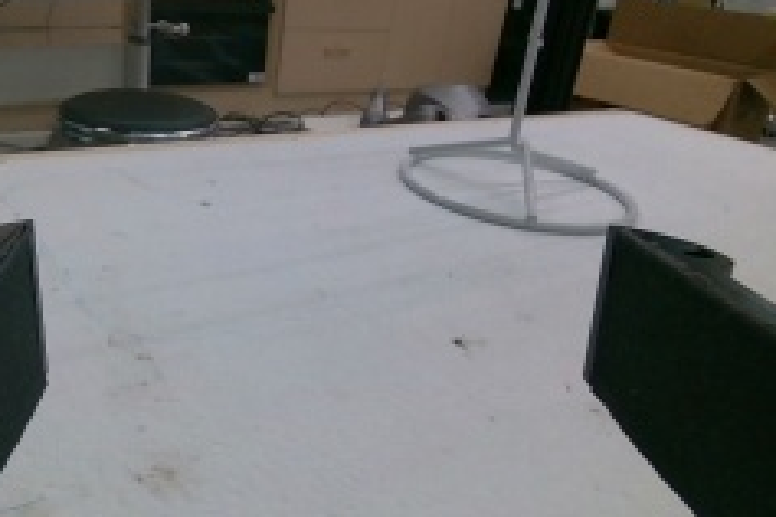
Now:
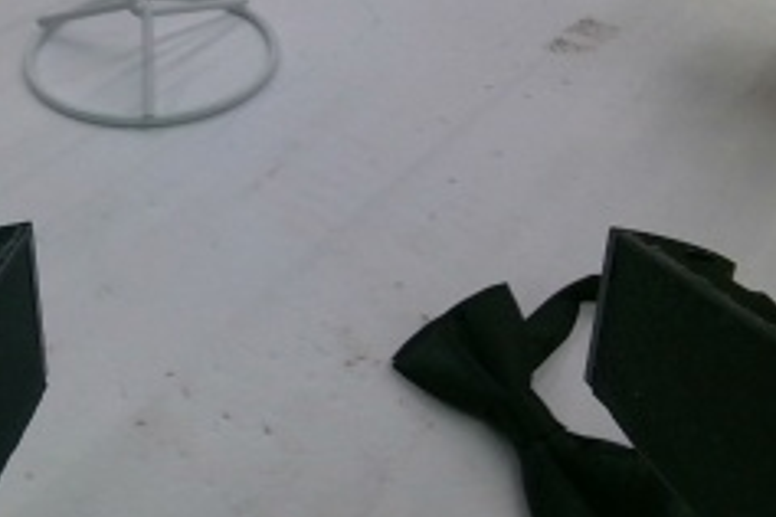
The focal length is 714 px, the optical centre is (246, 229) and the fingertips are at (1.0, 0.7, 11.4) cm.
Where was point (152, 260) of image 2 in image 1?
[564, 308]
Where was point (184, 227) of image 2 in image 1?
[589, 294]
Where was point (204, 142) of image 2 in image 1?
[586, 247]
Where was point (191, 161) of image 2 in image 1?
[578, 257]
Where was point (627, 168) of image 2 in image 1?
out of view
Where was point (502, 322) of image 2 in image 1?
out of view
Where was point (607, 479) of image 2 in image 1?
out of view
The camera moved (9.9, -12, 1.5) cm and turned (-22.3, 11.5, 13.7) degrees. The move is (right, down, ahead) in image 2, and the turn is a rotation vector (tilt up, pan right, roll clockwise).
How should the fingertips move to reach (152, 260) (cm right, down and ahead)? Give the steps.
Match in image 1: (564, 308)
Lens distortion: small
With the camera's turn undone = (564, 308) rotated by (22.3, -11.5, -13.7) degrees = (392, -31)
Disparity in y = -31 - 260 = -291 px
Pixels from centre = -31 - 229 = -260 px
Depth = (focal length * move down - pixels from centre * move ahead) / disparity = (714 * (-12) - (-260) * 1.5) / (-291) = (-8568 - (-390)) / (-291) = -8178 / (-291) = 28.1 cm
Right of the camera = (x - centre x) * depth / focal length = (152 - 246) * 28.1 / 714 = -3.7 cm
Down from the camera = (y - centre y) * depth / focal length = (260 - 229) * 28.1 / 714 = 1.2 cm
Offset = (right, down, depth) - fingertips = (-3.7, 1.2, 28.1) - (1.0, 0.7, 11.4) = (-4.7, 0.5, 16.7) cm
Between the fingers? no
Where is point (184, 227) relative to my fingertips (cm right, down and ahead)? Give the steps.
Match in image 1: (589, 294)
Lens distortion: small
With the camera's turn undone = (589, 294) rotated by (22.3, -11.5, -13.7) degrees = (413, -51)
Disparity in y = -51 - 227 = -278 px
Pixels from centre = -51 - 229 = -280 px
Depth = (focal length * move down - pixels from centre * move ahead) / disparity = (714 * (-12) - (-280) * 1.5) / (-278) = (-8568 - (-420)) / (-278) = -8148 / (-278) = 29.3 cm
Right of the camera = (x - centre x) * depth / focal length = (184 - 246) * 29.3 / 714 = -2.5 cm
Down from the camera = (y - centre y) * depth / focal length = (227 - 229) * 29.3 / 714 = -0.1 cm
Offset = (right, down, depth) - fingertips = (-2.5, -0.1, 29.3) - (1.0, 0.7, 11.4) = (-3.5, -0.8, 17.9) cm
Between the fingers? no
